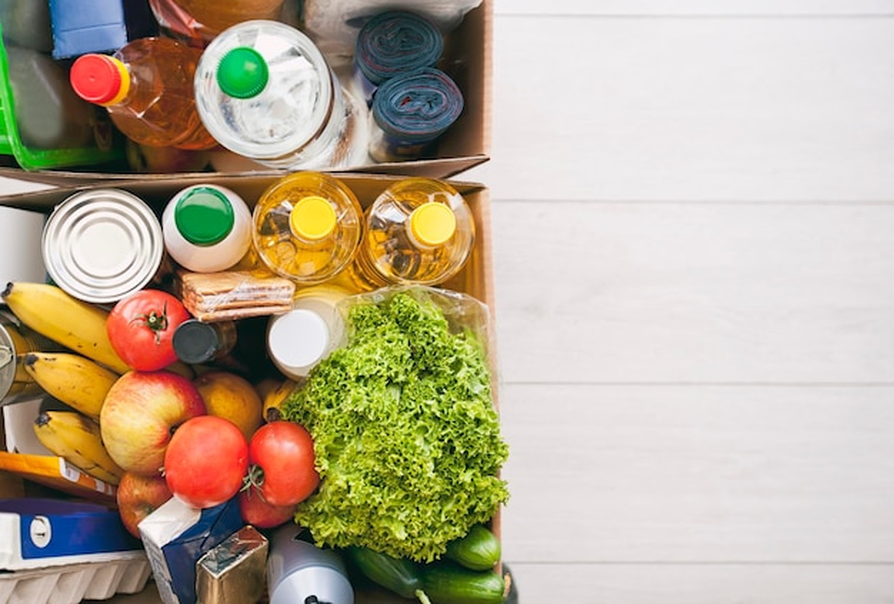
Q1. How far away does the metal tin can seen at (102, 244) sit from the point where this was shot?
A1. 85 cm

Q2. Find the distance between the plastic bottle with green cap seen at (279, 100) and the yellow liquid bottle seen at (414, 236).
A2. 15 cm

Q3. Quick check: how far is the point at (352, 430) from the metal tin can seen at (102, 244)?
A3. 23 cm

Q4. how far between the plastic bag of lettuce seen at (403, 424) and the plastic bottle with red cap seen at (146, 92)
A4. 32 cm

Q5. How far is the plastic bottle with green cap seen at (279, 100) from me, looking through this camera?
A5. 85 cm

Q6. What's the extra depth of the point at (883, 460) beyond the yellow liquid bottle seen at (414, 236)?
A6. 32 cm

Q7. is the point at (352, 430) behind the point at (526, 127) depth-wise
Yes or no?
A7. No

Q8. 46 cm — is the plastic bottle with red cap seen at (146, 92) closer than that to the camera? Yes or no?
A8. No

